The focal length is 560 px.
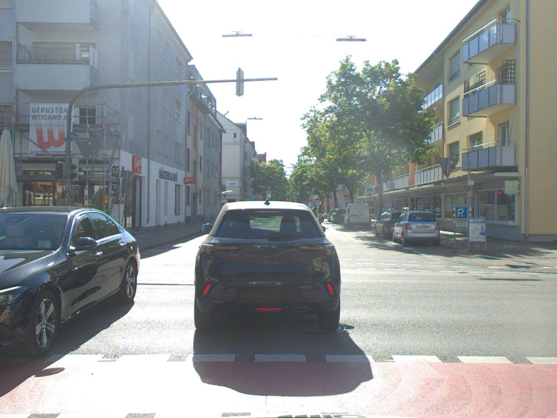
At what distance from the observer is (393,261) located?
16914mm

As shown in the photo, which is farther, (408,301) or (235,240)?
(408,301)

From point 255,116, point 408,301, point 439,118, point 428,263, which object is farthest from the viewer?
point 255,116

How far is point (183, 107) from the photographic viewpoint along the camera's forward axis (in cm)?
4159

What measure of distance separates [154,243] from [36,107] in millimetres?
7286

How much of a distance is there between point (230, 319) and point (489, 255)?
46.1 feet

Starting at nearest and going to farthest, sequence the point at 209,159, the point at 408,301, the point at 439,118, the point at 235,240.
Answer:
the point at 235,240 < the point at 408,301 < the point at 439,118 < the point at 209,159

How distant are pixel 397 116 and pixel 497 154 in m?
6.90

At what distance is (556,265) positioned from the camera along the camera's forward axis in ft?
52.7

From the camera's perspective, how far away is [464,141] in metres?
34.0

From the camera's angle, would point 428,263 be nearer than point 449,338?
No

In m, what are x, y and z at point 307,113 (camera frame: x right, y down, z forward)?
(3.47, -11.08, 68.05)

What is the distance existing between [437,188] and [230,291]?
121ft

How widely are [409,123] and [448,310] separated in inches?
1033

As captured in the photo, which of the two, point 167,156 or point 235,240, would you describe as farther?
point 167,156

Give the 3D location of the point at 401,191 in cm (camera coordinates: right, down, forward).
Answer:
(1117, -154, 5091)

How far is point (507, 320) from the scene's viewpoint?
24.2 ft

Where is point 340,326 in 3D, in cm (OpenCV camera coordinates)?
(71, 128, 642)

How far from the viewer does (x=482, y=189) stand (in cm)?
3098

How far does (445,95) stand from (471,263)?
2414cm

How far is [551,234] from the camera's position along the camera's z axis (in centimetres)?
2599

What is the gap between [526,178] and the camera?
25878mm

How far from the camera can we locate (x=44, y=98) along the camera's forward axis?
26159 millimetres
